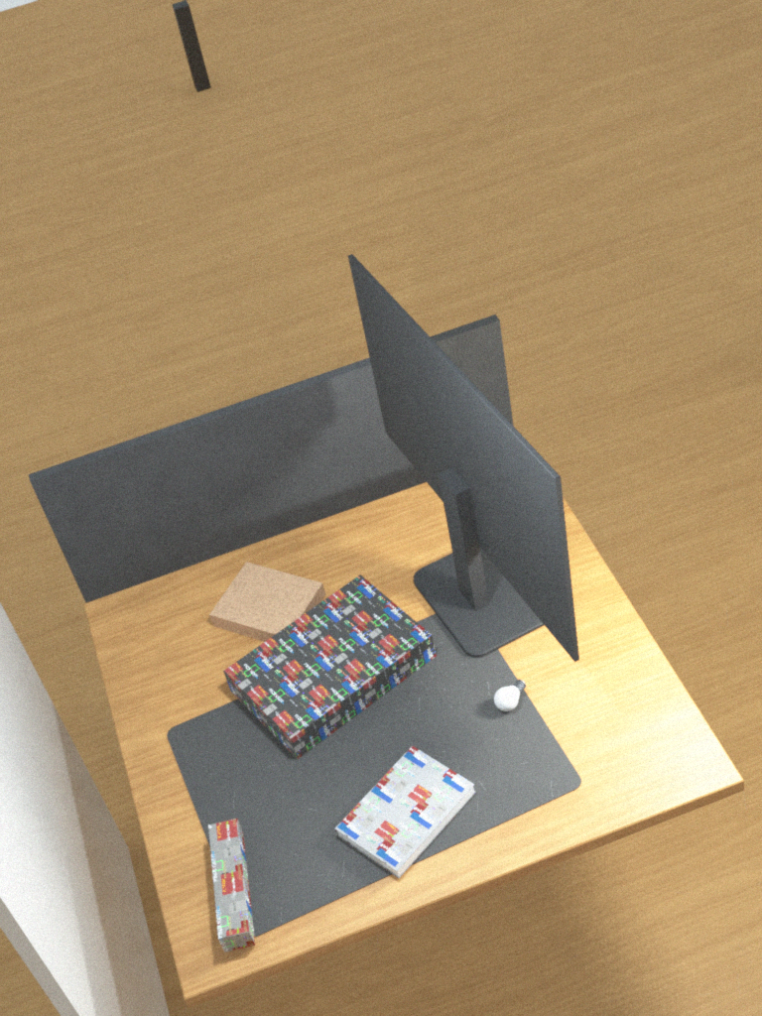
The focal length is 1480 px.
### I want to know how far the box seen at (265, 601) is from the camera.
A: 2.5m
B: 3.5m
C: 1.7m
A

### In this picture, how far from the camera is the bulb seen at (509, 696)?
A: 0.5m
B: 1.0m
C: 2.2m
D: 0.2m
C

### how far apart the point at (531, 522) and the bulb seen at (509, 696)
0.3m

